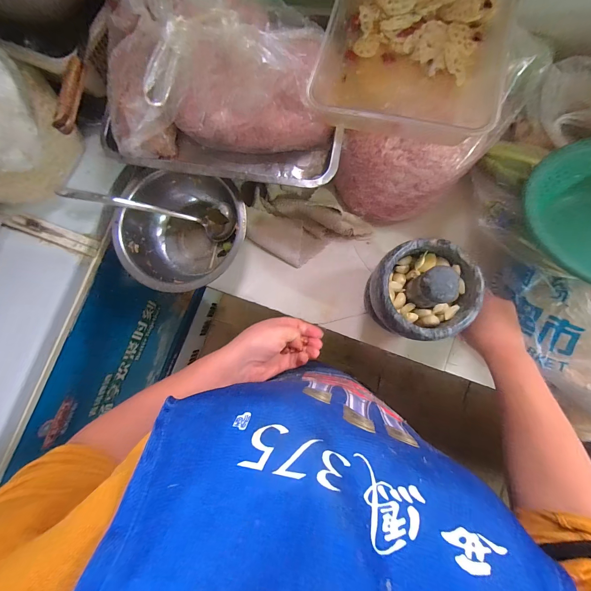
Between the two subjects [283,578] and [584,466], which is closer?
[283,578]

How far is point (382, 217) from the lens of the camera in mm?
523

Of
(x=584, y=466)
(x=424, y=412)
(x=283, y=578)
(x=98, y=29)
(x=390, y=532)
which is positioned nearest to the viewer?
(x=283, y=578)

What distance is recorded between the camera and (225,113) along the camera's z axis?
42.1 centimetres

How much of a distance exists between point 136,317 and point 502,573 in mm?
801

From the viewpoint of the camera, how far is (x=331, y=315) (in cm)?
53.2

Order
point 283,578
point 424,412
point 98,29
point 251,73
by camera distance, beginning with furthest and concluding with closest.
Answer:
point 424,412, point 98,29, point 251,73, point 283,578

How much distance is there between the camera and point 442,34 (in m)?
0.41

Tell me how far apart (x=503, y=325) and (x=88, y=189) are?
710 mm

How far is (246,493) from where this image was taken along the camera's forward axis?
17.2cm

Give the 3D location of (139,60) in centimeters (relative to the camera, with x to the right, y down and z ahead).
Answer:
(-20.3, -30.5, 38.5)

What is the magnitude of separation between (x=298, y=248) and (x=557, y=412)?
1.401 feet

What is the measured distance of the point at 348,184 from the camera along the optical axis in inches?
20.14

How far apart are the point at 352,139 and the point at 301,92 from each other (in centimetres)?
10.5

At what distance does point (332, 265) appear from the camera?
537 millimetres

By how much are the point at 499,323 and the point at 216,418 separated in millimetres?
408

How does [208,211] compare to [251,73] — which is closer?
[251,73]

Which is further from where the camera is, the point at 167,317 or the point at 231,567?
the point at 167,317

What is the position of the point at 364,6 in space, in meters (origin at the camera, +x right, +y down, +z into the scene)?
(0.101, -0.425, 0.435)

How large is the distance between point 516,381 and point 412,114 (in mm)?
381

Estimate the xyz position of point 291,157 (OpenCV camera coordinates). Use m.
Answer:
(-0.006, -0.224, 0.481)

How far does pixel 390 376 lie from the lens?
134.8 cm

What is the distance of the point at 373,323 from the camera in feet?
1.76
